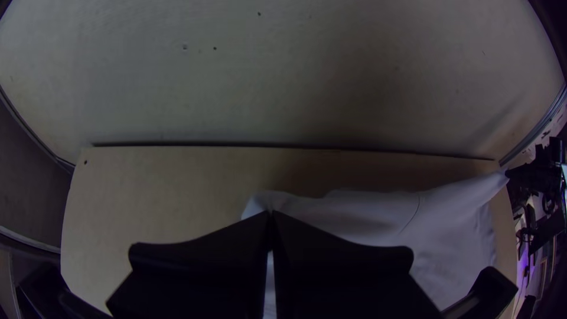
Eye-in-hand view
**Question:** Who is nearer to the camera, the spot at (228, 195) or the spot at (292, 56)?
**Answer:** spot at (292, 56)

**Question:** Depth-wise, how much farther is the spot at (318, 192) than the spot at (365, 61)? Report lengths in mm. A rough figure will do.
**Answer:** 79

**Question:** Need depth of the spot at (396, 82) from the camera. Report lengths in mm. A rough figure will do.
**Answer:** 205

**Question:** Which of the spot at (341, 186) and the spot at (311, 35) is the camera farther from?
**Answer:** spot at (341, 186)

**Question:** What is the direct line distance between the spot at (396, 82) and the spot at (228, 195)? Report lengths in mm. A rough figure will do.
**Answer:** 253

